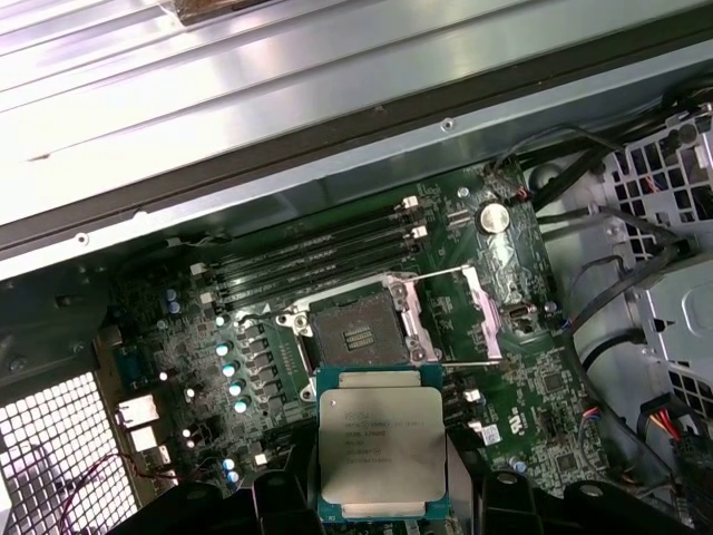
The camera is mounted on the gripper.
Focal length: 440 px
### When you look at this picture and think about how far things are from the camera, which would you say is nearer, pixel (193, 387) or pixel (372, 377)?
pixel (372, 377)

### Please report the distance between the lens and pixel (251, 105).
approx. 31.6 cm

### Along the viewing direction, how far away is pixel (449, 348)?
approx. 30.8 cm

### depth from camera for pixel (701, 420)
approx. 25.2 cm

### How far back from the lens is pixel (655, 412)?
approx. 27.6 cm

